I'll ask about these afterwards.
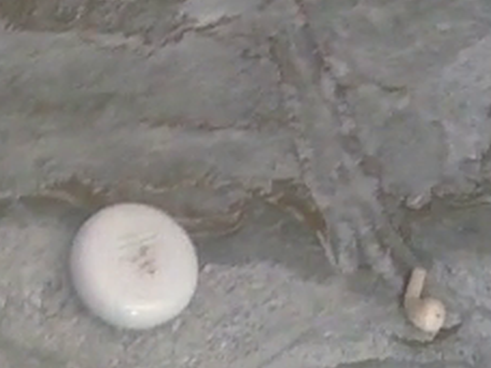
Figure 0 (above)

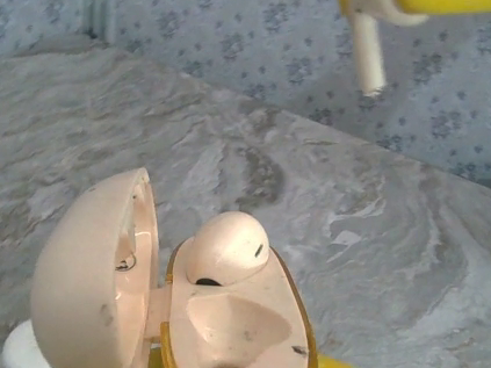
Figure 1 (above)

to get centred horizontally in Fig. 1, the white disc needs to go right.
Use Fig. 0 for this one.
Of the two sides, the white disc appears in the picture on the left.
